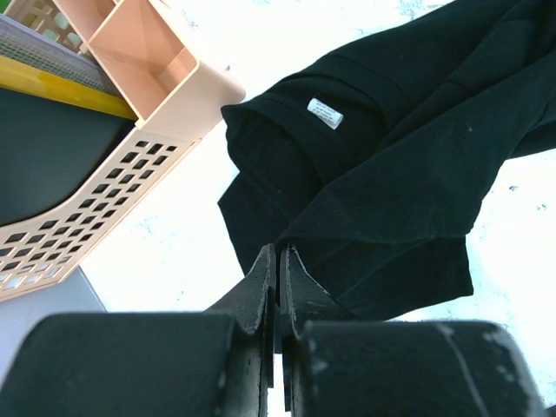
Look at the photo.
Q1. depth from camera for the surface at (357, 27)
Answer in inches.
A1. 11.5 inches

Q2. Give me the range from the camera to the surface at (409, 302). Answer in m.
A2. 0.290 metres

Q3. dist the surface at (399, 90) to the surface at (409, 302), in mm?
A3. 174 millimetres

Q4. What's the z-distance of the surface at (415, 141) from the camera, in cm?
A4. 18.8 centimetres

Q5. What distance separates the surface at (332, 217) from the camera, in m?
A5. 0.166 metres

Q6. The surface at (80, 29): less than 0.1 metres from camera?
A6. Nope

